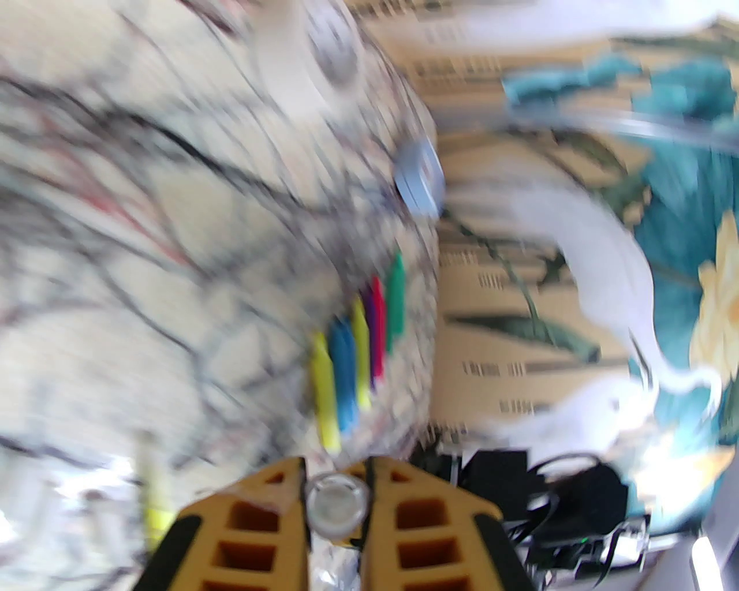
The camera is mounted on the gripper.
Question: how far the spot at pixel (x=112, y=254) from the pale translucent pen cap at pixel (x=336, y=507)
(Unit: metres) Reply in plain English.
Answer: The real-world distance between the spot at pixel (x=112, y=254) and the pale translucent pen cap at pixel (x=336, y=507) is approximately 0.140 m.

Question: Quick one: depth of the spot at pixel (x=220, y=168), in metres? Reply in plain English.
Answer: The range from the camera to the spot at pixel (x=220, y=168) is 0.208 m.

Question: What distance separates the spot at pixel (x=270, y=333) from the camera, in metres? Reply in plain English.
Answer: Along the camera's viewing axis, the spot at pixel (x=270, y=333) is 0.260 m out.

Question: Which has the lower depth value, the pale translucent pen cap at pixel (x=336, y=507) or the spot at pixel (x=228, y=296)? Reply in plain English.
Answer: Depth-wise, of the pale translucent pen cap at pixel (x=336, y=507) and the spot at pixel (x=228, y=296), the nearer is the pale translucent pen cap at pixel (x=336, y=507).

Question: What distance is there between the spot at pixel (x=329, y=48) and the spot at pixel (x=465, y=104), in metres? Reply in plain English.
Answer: The spot at pixel (x=329, y=48) and the spot at pixel (x=465, y=104) sit about 0.513 m from each other.

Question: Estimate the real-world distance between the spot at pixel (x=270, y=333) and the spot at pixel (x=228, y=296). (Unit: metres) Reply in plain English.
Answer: As the crow flies, the spot at pixel (x=270, y=333) to the spot at pixel (x=228, y=296) is 0.050 m.

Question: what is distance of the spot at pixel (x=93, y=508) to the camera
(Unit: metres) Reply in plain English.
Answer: Along the camera's viewing axis, the spot at pixel (x=93, y=508) is 0.129 m out.

